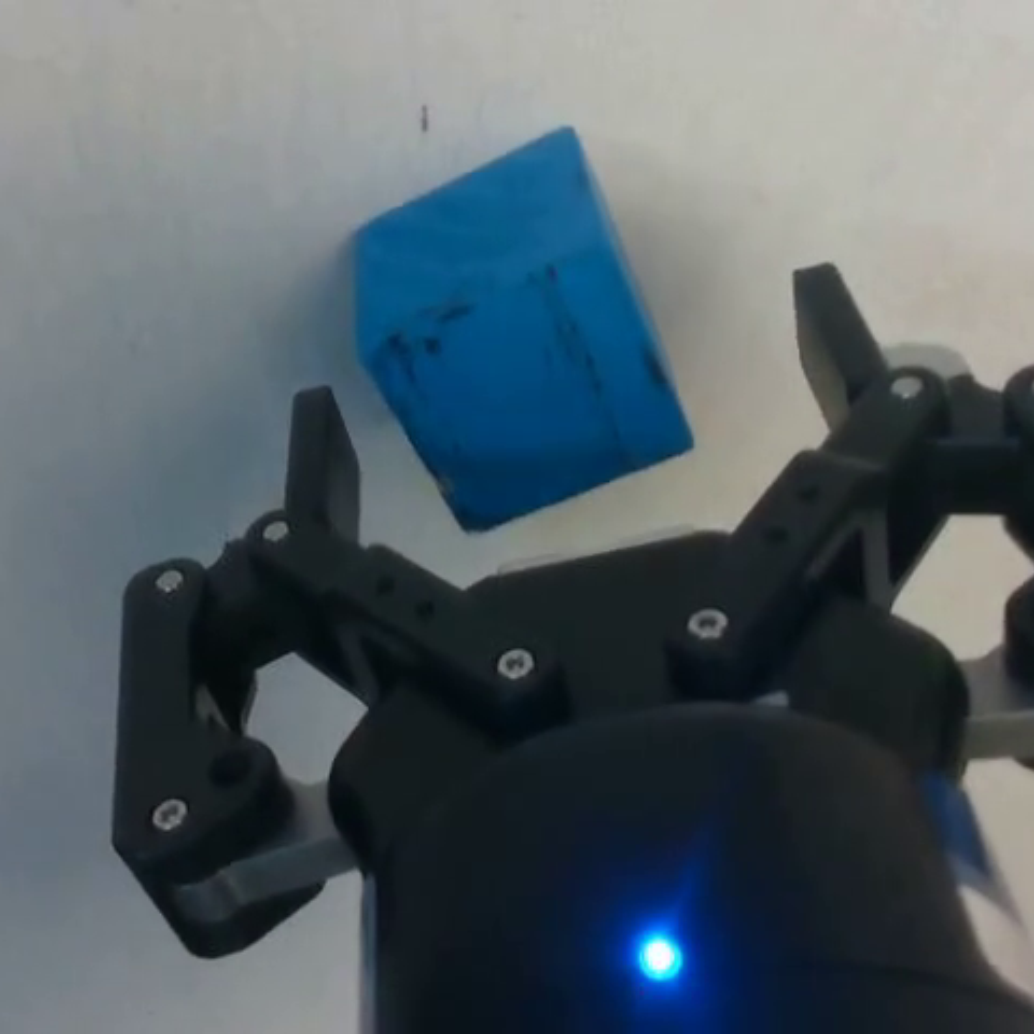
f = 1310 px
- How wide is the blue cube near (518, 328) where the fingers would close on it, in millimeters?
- 49 mm.
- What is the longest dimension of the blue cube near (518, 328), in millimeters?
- 69 mm.
